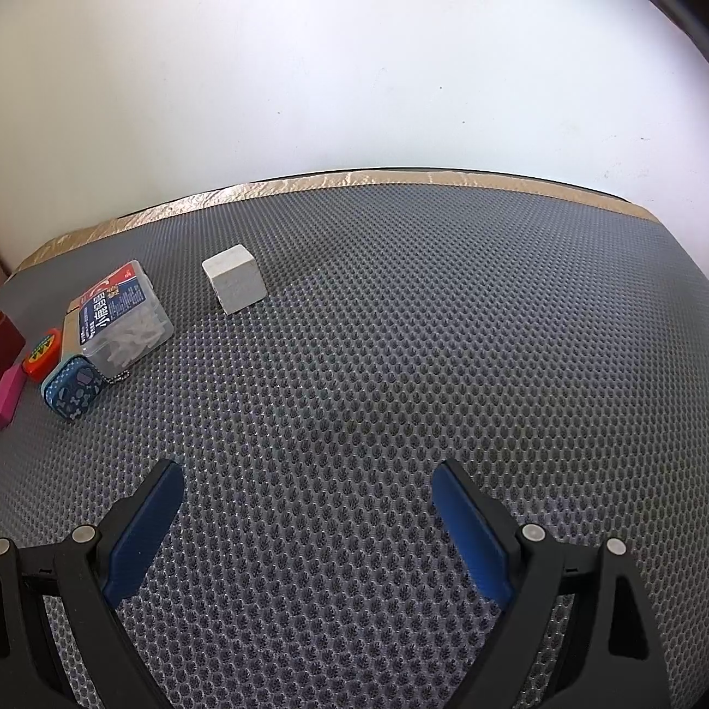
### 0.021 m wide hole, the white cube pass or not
No

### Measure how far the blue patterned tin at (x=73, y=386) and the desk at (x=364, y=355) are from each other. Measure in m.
Approximately 0.190 m

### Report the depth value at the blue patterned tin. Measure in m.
Approximately 0.184 m

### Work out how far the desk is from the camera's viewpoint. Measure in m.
Approximately 0.185 m

